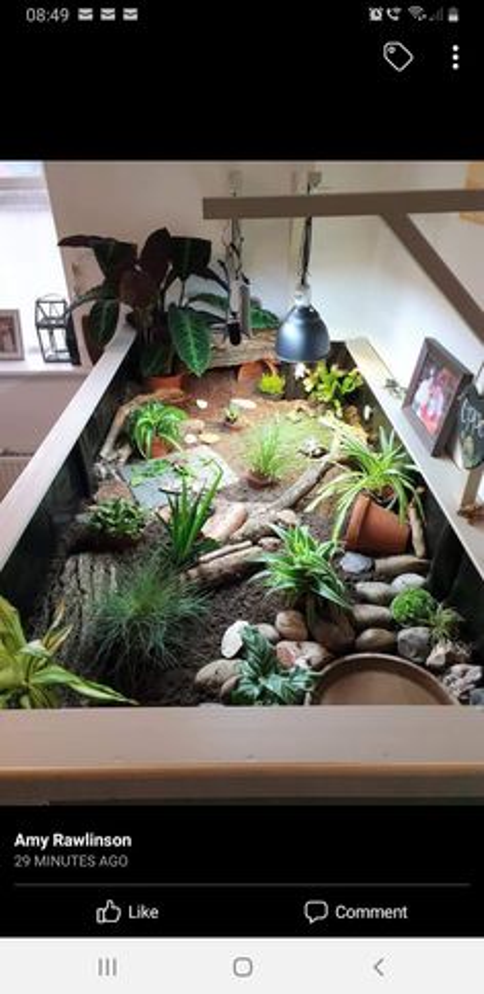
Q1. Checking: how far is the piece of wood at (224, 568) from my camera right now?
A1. 1.5 m

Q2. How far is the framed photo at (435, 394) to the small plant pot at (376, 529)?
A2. 0.3 m

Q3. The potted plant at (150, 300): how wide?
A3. 0.5 m

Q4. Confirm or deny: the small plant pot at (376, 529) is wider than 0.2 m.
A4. No

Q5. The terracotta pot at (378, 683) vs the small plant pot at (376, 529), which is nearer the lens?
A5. The terracotta pot

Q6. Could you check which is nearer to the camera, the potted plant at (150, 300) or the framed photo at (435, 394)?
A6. The framed photo

